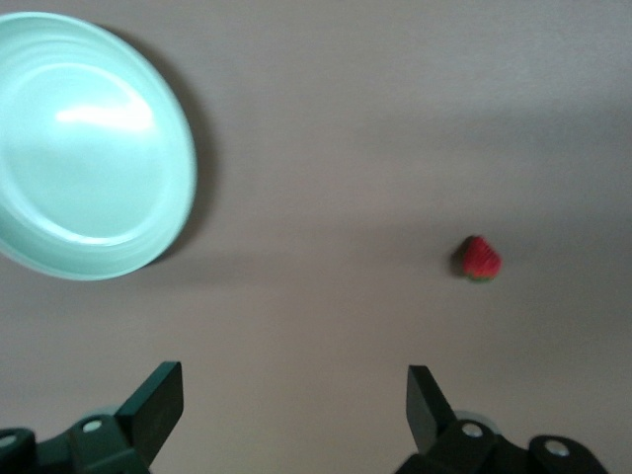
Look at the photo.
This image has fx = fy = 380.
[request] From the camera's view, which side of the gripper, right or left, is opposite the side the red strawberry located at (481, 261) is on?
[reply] Left
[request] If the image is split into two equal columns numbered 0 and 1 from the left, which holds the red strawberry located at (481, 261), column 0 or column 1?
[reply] Column 1
